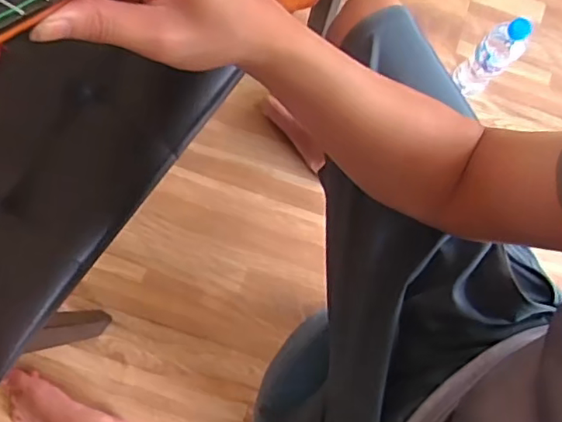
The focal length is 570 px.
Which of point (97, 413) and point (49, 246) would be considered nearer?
point (49, 246)

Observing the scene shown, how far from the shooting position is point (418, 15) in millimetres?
1168

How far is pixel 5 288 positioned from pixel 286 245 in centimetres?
58.4

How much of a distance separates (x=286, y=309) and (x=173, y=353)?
0.702 ft

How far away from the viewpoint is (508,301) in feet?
1.609

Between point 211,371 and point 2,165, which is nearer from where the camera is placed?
point 2,165

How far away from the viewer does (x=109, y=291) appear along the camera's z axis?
3.311 feet

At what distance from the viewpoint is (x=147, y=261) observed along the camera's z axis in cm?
102.7

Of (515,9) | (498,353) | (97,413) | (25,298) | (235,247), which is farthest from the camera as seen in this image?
(515,9)

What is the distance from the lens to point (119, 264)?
101.9cm

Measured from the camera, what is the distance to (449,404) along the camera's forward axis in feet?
1.509

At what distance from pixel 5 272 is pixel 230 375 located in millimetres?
551

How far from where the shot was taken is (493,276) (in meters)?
0.490

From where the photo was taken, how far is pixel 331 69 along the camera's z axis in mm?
359

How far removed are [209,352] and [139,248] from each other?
225 millimetres

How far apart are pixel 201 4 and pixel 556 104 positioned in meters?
1.083

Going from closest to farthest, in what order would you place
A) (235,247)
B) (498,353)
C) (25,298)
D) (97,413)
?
(498,353) → (25,298) → (97,413) → (235,247)

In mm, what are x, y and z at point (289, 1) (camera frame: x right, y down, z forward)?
(8, -191, 519)

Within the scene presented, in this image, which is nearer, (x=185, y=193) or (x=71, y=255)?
(x=71, y=255)

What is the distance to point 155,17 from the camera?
27.6 cm

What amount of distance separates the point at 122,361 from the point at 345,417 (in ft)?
1.991

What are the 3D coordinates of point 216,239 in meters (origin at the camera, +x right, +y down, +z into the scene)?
(-0.117, 0.052, 1.040)

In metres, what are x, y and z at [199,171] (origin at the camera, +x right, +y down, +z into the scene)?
(-0.151, -0.073, 1.058)
